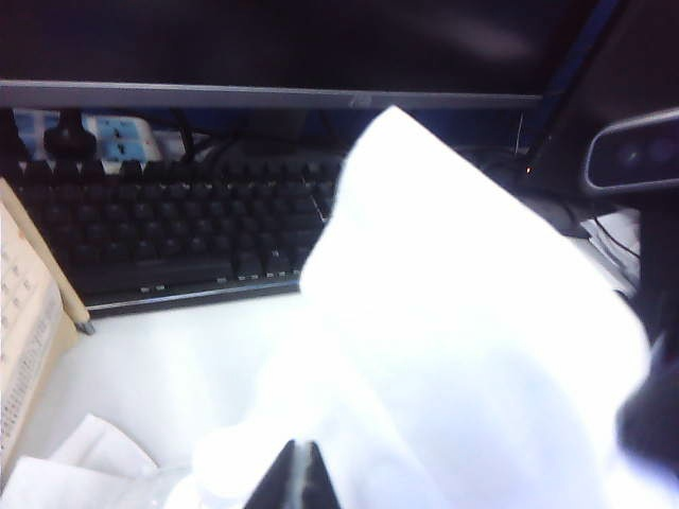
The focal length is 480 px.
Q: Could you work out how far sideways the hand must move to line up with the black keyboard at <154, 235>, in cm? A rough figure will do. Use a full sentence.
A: The side offset from the fingertips to the black keyboard at <154, 235> works out to 14 centimeters to the left.
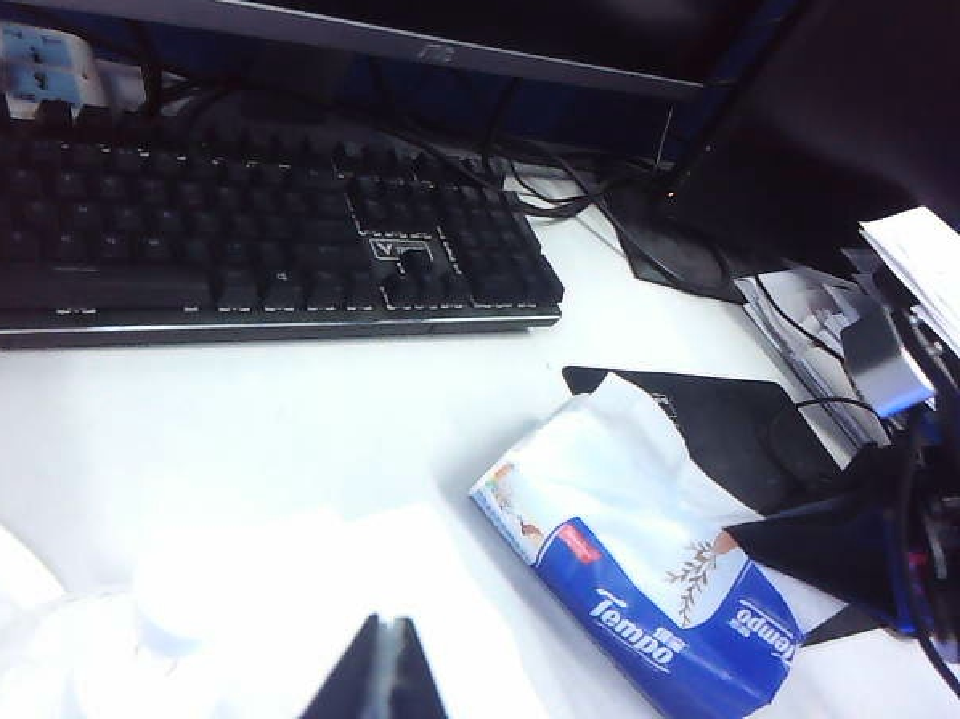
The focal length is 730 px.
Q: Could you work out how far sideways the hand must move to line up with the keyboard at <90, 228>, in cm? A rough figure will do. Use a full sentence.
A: The side offset from the fingertips to the keyboard at <90, 228> works out to 17 centimeters to the left.
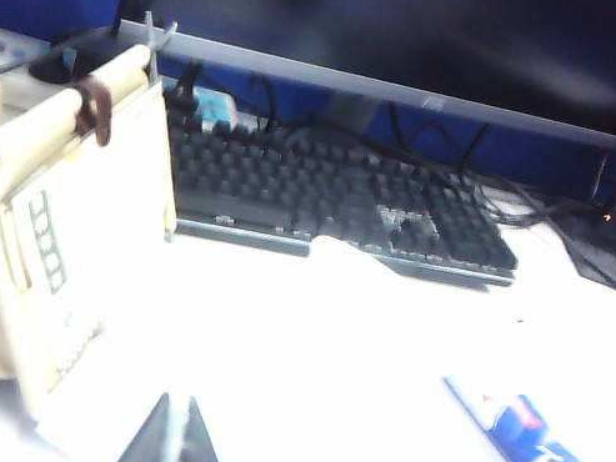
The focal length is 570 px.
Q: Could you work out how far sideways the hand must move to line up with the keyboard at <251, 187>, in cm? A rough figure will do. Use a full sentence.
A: The side offset from the fingertips to the keyboard at <251, 187> works out to 2 centimeters to the right.
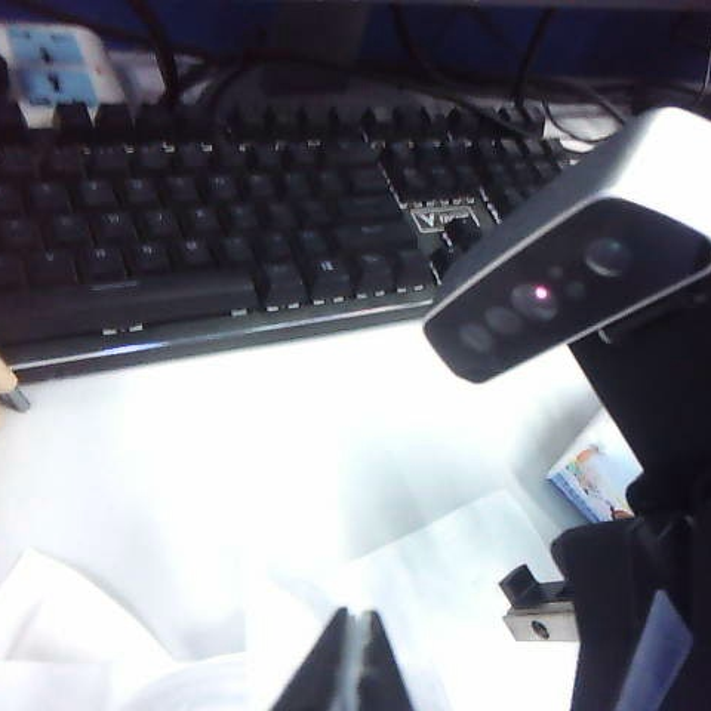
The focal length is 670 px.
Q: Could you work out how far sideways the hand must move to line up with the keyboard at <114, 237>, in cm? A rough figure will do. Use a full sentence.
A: The side offset from the fingertips to the keyboard at <114, 237> works out to 12 centimeters to the left.
